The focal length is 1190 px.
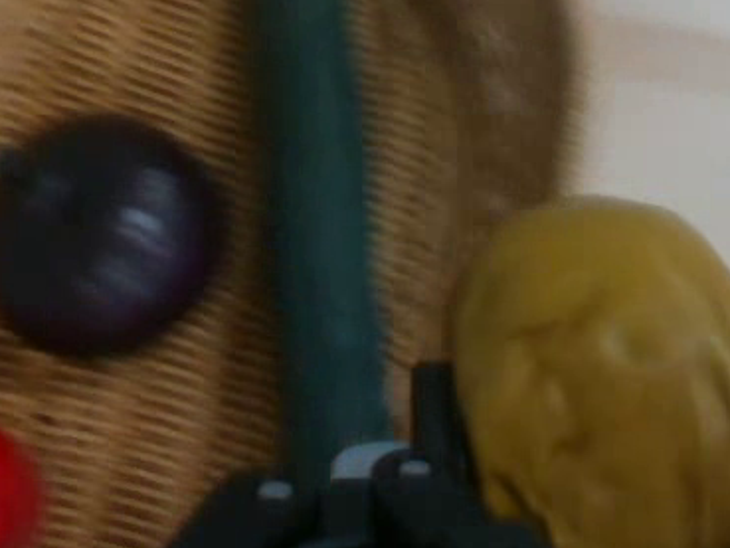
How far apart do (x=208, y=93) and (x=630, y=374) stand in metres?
0.30

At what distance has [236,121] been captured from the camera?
0.42 metres

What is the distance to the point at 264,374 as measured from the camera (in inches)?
15.45

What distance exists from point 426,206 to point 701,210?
0.10 m

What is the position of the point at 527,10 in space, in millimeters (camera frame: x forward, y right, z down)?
(395, 54, -88)

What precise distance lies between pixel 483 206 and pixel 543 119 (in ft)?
0.12

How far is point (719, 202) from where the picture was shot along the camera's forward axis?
432mm

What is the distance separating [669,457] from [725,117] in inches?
12.63

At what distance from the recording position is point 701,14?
450mm

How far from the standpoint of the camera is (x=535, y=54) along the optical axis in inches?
15.50

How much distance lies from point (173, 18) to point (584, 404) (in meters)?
0.32

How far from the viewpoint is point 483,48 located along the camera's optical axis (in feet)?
1.33

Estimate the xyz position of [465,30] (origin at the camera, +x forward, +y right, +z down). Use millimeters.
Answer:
(409, 35, -84)

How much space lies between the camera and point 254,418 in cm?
39.1

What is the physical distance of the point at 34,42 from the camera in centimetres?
42.8

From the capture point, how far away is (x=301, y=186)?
37.9 centimetres

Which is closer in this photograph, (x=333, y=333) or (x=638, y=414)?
(x=638, y=414)

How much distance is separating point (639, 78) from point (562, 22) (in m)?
0.07

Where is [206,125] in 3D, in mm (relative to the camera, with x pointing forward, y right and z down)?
(417, -55, -52)
